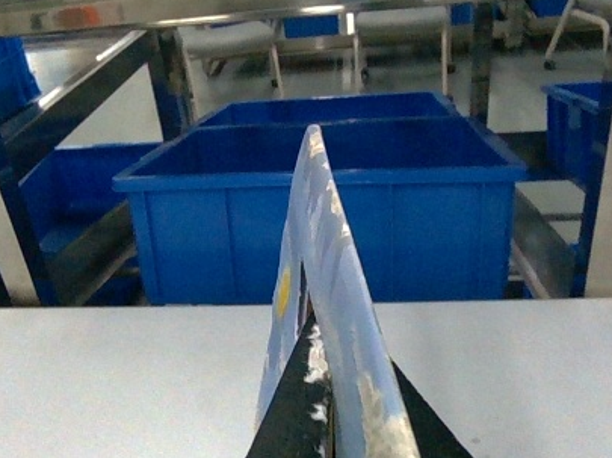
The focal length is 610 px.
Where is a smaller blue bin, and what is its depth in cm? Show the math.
Position in the image: (301, 111)
Edge pixels: (207, 116), (451, 103)
Size in pixels = √((451 - 207)² + (116 - 103)²) = 244 px
True size ≈ 47.6 cm
Depth = focal length · true size / size in pixels = 610 · 47.6 / 244 = 119.0 cm
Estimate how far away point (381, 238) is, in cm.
70.2
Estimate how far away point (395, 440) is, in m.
0.069
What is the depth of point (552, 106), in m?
1.233
